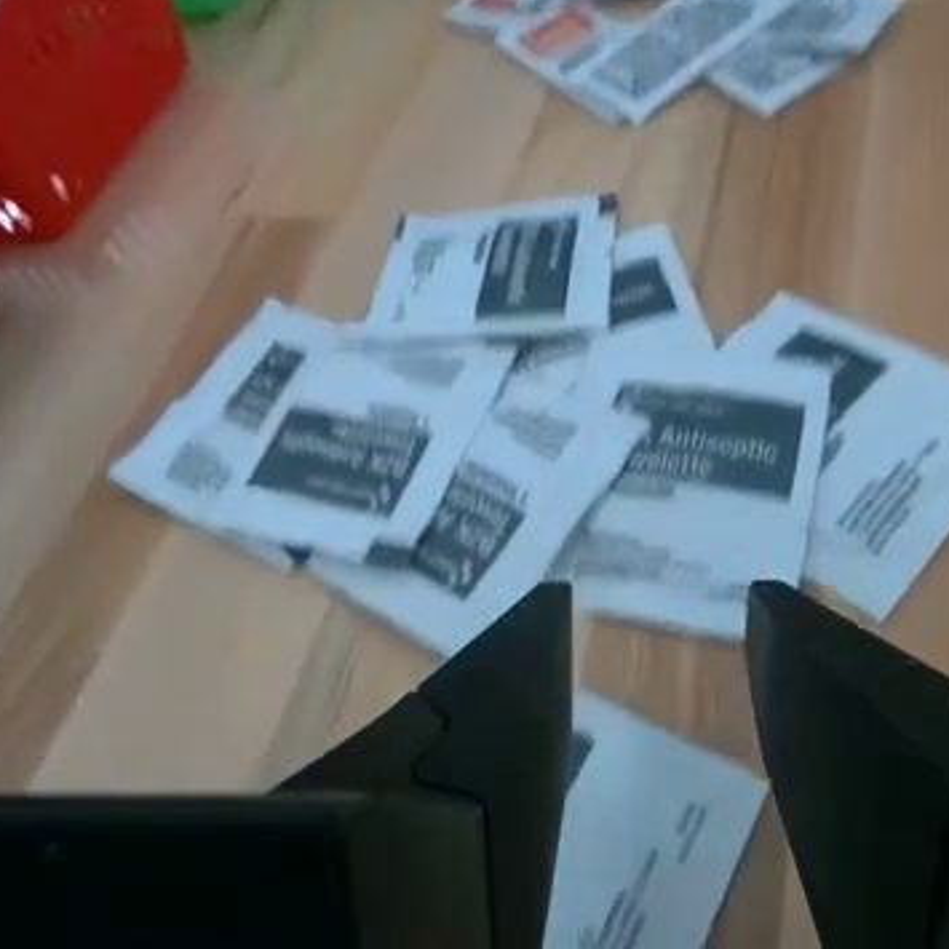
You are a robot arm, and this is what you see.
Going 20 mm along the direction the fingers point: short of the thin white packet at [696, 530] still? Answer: Yep
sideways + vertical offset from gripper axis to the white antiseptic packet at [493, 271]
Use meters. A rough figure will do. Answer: Left by 0.03 m, up by 0.03 m
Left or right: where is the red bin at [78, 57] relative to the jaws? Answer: Left
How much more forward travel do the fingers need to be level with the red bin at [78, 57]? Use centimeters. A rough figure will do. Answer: 18 cm
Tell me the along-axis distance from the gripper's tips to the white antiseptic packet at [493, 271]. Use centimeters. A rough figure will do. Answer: 10 cm
